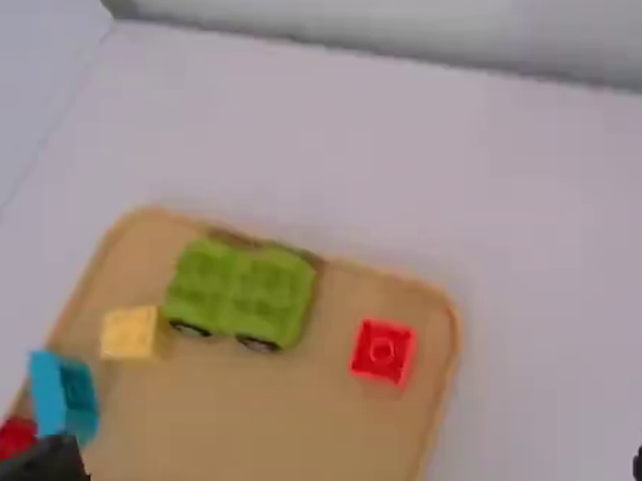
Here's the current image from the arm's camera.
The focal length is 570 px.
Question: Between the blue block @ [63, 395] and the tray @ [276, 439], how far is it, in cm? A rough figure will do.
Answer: 14

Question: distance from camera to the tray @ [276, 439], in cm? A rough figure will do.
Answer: 34

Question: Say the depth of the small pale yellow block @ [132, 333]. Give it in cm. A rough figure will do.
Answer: 38

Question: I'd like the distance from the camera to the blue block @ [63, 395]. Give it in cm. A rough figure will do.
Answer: 36

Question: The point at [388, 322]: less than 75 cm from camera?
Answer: yes

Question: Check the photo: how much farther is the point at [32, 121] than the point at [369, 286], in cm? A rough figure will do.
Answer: 13

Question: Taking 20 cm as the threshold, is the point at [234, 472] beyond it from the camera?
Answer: yes

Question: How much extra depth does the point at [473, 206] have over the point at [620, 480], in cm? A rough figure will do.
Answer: 9

